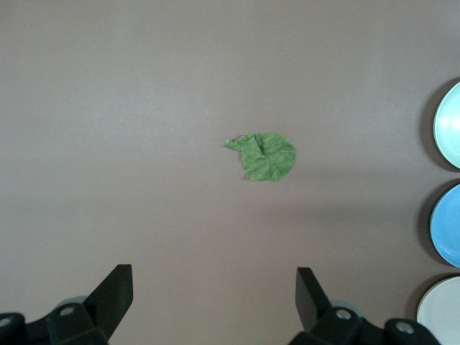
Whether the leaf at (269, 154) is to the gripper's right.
yes
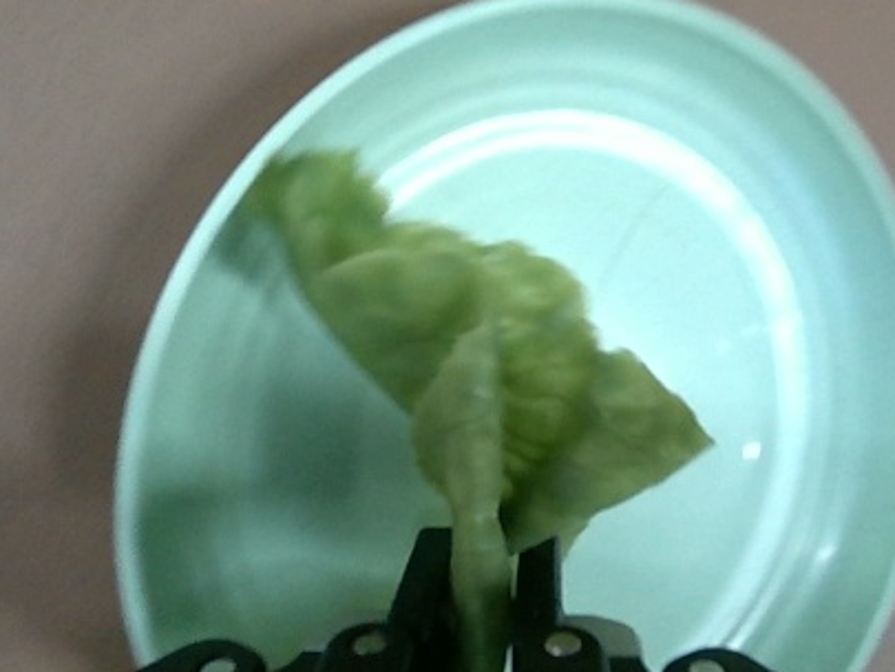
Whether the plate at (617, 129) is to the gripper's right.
yes
